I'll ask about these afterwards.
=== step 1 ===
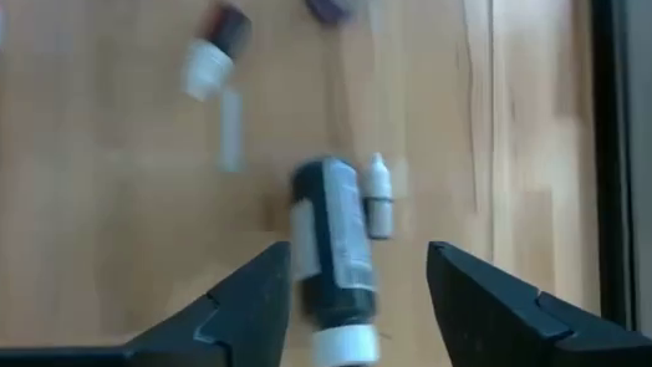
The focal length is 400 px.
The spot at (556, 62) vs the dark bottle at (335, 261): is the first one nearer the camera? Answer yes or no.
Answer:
No
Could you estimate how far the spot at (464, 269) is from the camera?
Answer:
Close to 0.085 m.
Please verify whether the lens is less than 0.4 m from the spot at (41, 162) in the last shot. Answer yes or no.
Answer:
Yes
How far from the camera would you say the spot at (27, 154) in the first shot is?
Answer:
Depth: 0.182 m.
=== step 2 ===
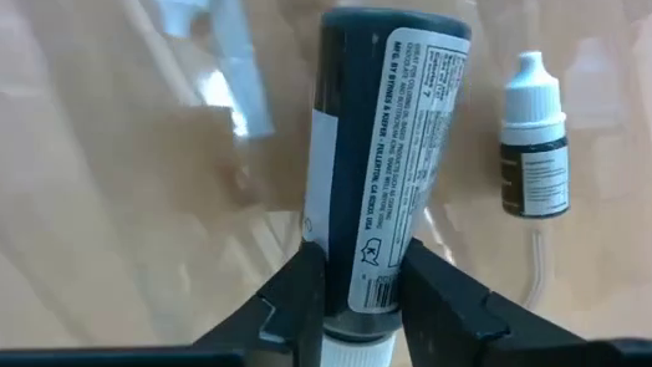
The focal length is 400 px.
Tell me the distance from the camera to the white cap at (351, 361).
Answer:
About 0.098 m from the camera.
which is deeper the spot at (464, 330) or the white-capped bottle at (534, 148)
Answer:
That's the white-capped bottle at (534, 148).
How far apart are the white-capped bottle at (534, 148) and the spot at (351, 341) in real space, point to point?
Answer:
I get 0.076 m.
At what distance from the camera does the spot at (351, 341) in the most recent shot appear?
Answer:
Roughly 0.097 m.
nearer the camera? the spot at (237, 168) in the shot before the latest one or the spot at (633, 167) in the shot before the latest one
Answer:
Pretty sure it's the spot at (237, 168) in the shot before the latest one.
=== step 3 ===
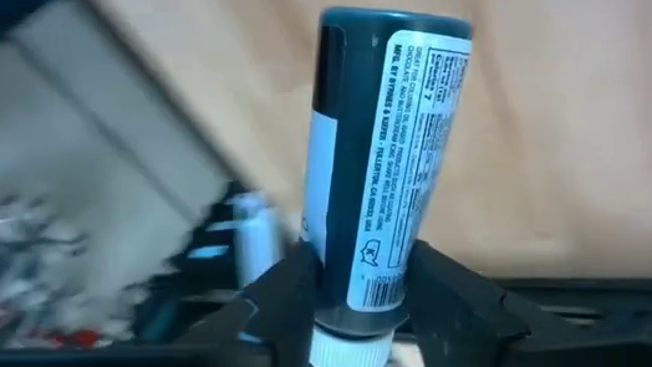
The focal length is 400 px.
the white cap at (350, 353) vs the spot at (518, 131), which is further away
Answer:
The spot at (518, 131), it's more distant.
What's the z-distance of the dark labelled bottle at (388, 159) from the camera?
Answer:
The dark labelled bottle at (388, 159) sits about 0.081 m away.
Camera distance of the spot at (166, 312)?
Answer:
Estimated at 0.489 m.
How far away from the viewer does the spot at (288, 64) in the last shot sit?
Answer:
It's about 0.209 m away.
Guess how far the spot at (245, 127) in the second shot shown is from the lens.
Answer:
Approximately 0.134 m.
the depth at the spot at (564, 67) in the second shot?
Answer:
Depth: 0.132 m.
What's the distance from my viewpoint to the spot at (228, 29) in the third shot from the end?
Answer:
Roughly 0.199 m from the viewpoint.
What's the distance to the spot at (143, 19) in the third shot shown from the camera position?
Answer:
The depth is 0.223 m.
